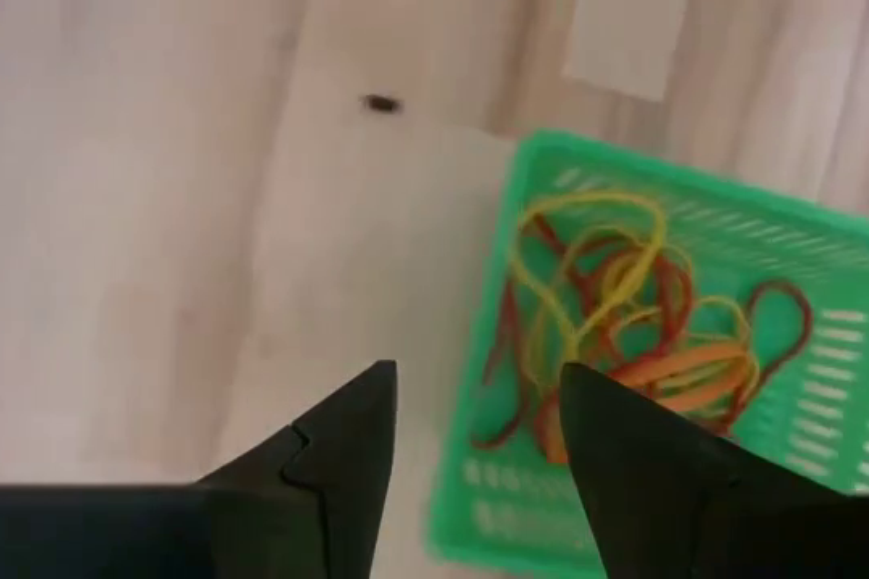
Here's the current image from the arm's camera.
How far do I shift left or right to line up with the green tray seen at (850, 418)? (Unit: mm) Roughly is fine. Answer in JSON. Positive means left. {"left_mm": -132}
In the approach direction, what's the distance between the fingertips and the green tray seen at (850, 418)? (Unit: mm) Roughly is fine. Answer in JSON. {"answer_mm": 57}
